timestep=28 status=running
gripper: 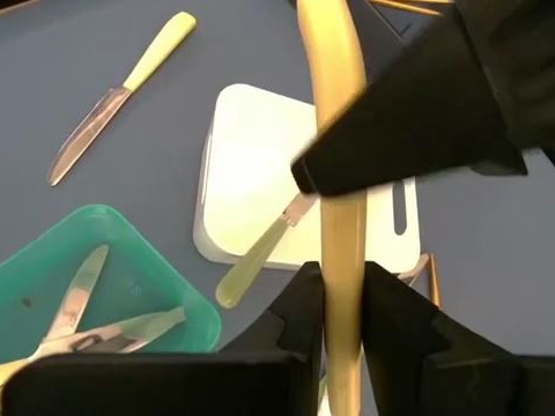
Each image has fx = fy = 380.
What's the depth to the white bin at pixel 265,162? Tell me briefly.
Looks like 29.6 cm.
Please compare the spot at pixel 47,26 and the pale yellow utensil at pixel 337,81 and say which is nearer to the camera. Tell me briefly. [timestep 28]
Going with the pale yellow utensil at pixel 337,81.
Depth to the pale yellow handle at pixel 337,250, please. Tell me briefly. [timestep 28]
Somewhere near 8.6 cm.
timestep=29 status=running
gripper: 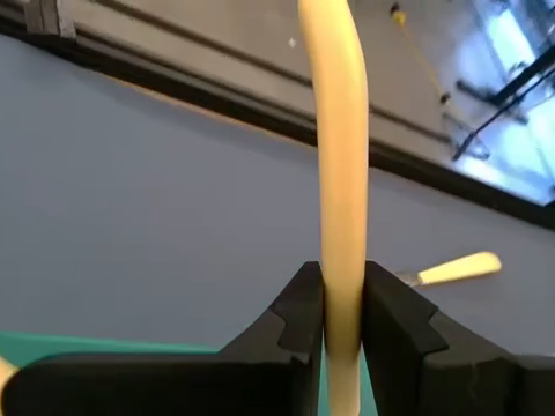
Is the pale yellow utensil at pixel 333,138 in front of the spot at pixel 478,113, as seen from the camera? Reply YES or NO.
YES.
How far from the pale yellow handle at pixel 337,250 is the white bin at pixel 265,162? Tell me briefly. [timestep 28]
My estimate is 21.6 cm.
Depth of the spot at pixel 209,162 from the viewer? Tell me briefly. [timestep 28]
27.7 cm.
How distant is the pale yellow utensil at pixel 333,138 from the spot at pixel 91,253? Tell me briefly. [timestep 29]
Best guess: 17.7 cm.
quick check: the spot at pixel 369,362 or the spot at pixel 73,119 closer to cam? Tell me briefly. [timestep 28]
Should be the spot at pixel 369,362.
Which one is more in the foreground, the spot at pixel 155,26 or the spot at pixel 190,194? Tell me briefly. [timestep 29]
The spot at pixel 190,194 is the nearer one.
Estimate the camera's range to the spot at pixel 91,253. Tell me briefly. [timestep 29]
I'd say 21.1 cm.
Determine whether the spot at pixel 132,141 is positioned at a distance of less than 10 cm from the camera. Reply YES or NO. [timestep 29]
NO.
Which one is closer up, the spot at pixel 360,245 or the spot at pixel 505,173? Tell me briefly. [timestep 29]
Pretty sure it's the spot at pixel 360,245.
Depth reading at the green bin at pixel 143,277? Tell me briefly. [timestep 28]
29.6 cm or so.
